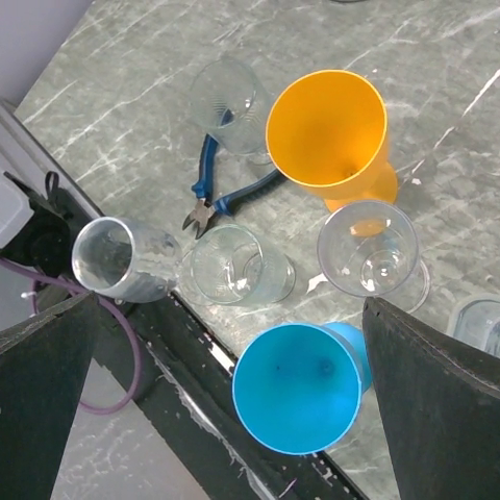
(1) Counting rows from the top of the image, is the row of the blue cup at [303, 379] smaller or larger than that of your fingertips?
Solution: larger
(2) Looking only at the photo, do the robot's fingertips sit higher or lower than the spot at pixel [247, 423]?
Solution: higher
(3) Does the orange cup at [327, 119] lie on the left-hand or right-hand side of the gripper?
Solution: right
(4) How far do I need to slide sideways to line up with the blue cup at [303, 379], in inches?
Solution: right by 2.1
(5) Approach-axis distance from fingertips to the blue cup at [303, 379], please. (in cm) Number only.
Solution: 7.7
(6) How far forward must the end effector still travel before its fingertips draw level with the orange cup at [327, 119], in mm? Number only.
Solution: 227
